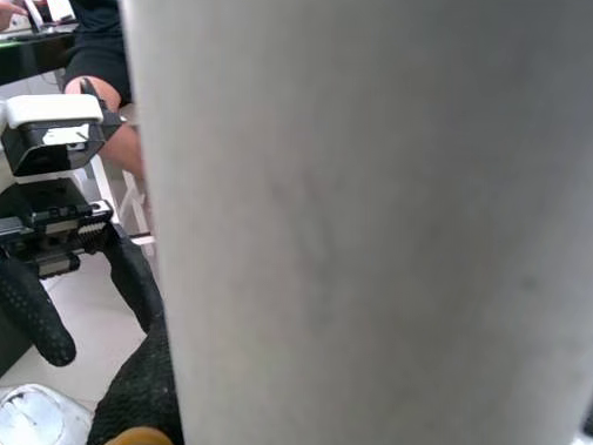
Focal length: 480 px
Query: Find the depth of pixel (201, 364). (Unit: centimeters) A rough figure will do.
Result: approximately 6 cm
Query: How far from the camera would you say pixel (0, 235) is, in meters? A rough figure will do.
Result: approximately 0.25 m
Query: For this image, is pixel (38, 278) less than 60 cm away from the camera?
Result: yep
